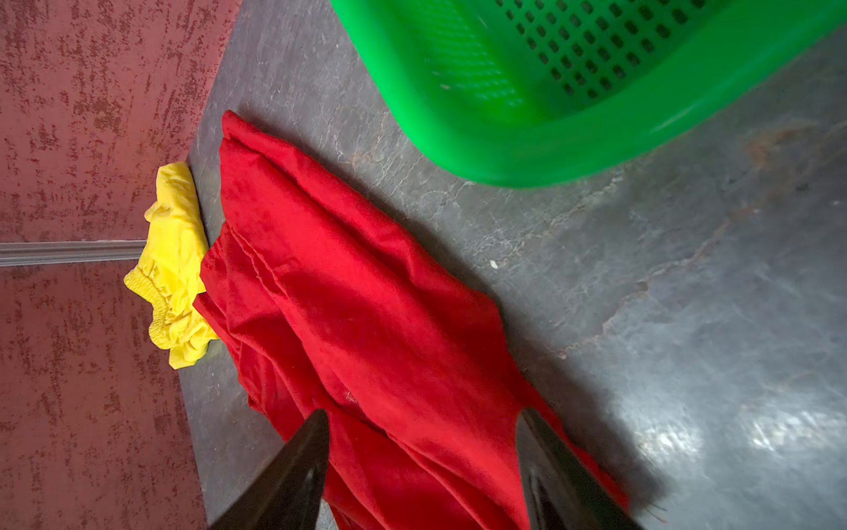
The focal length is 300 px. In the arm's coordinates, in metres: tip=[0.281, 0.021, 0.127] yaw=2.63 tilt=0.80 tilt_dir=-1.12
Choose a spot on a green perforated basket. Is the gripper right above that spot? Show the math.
Green perforated basket: at (504, 151)
Spot straight below the gripper: (536, 337)
Error right in the picture: about 0.021 m, after correcting for the viewing angle (in raw pixels, the point is left of the landing spot)
Error up in the picture: about 0.081 m
Picture right, in the arm's axes = (cos(yaw), sin(yaw)) = (cos(2.63), sin(2.63)) = (-0.872, 0.490)
Picture up, in the arm's axes = (-sin(yaw), cos(yaw)) = (-0.490, -0.872)
Move = error right * picture right + error up * picture up = 0.021 * (-0.872, 0.490) + 0.081 * (-0.490, -0.872) = (-0.058, -0.060) m
New position = tip + move = (0.281, 0.021) + (-0.058, -0.060) = (0.223, -0.039) m
Length of the move = sqrt((-0.058)^2 + (-0.060)^2) = 0.083 m
Lined up (within 0.02 m)? 0.083 >= 0.02, so no
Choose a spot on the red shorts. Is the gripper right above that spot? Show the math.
Red shorts: at (366, 298)
Spot straight below the gripper: (536, 337)
Error right in the picture: about -0.114 m
Error up in the picture: about 0.016 m
Picture right, in the arm's axes = (cos(yaw), sin(yaw)) = (cos(2.63), sin(2.63)) = (-0.872, 0.490)
Picture up, in the arm's axes = (-sin(yaw), cos(yaw)) = (-0.490, -0.872)
Move = error right * picture right + error up * picture up = -0.114 * (-0.872, 0.490) + 0.016 * (-0.490, -0.872) = (0.092, -0.070) m
New position = tip + move = (0.281, 0.021) + (0.092, -0.070) = (0.373, -0.049) m
Length of the move = sqrt(0.092^2 + (-0.070)^2) = 0.116 m
Lined up (within 0.02 m)? 0.116 >= 0.02, so no
